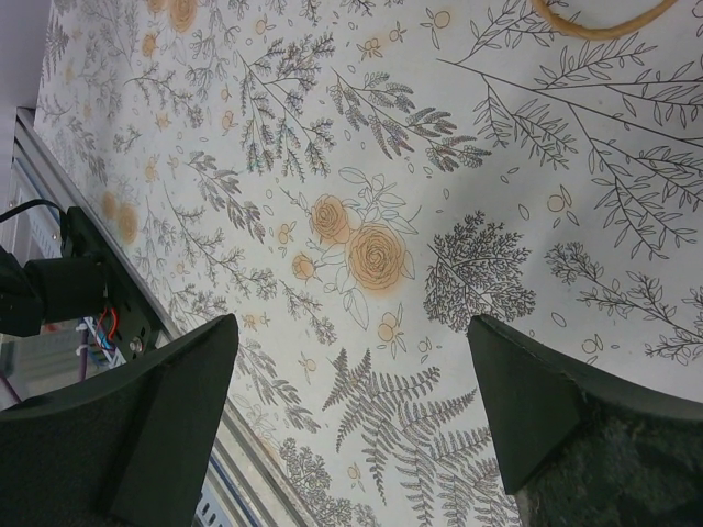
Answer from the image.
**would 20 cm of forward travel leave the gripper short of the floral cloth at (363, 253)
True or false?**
False

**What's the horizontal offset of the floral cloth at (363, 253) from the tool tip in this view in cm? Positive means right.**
0.5

